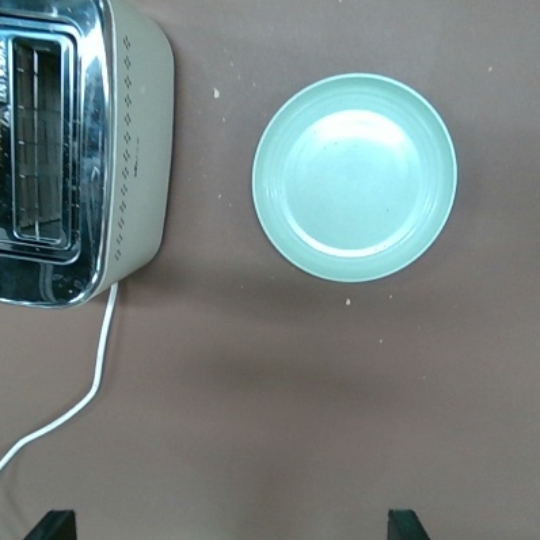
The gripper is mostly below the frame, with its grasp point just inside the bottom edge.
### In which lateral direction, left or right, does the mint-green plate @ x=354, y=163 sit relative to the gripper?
Right.

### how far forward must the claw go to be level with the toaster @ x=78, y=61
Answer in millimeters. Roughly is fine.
212 mm.

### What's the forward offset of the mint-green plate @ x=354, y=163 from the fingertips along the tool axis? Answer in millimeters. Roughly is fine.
379 mm.

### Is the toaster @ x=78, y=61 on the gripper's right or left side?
Left.

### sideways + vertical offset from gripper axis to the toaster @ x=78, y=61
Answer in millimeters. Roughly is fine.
Left: 120 mm, then up: 222 mm.

